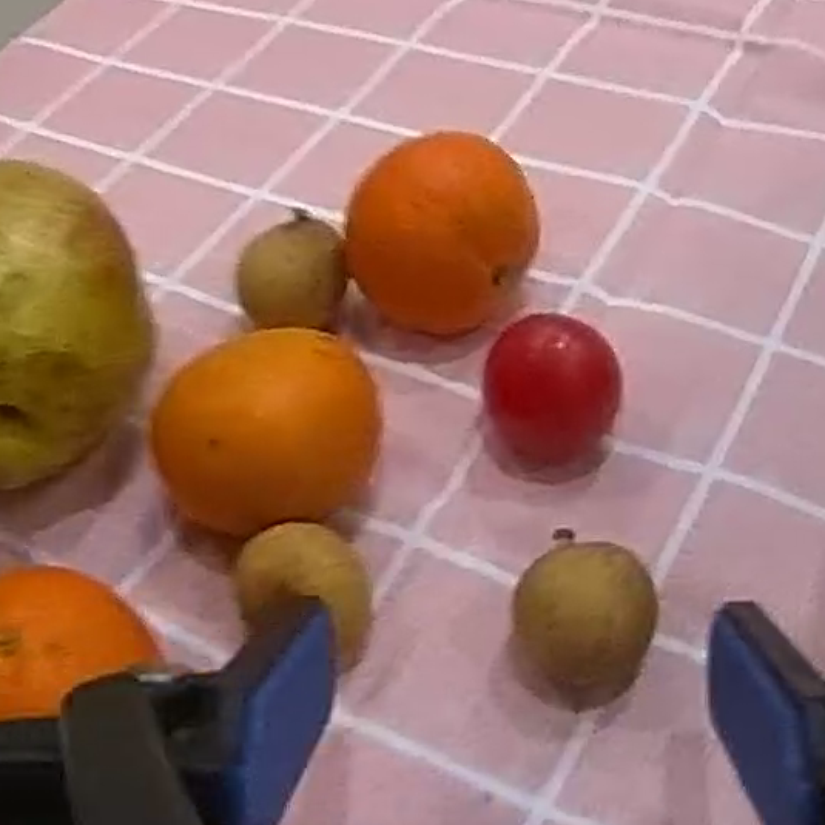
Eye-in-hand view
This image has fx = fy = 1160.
### Is the pixel column number of the red round fruit located at (554,380) higher than that of the image's centre column?
yes

### If an object at the centre and the red round fruit located at (554,380) were listed from left to right, would the red round fruit located at (554,380) be listed before or after the centre object?
after

